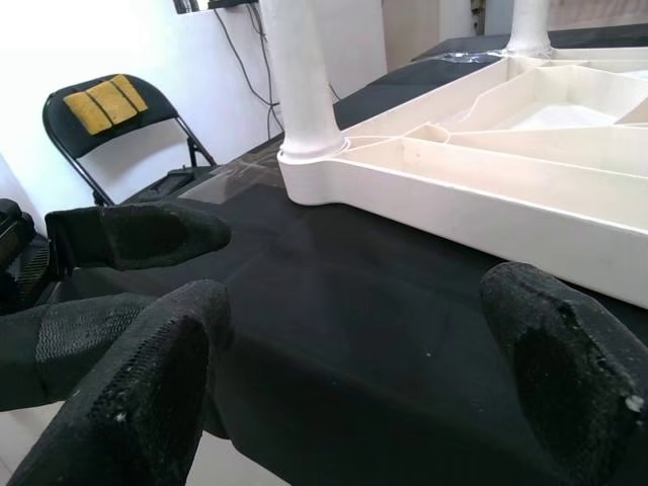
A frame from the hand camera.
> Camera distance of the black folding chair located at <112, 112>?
116.4 centimetres
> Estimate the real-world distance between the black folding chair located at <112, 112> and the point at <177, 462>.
130.1 centimetres
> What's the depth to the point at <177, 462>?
6.8 centimetres
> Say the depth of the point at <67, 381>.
11.5 centimetres
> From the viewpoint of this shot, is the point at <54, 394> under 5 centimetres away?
no
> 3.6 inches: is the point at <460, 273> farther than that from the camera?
yes
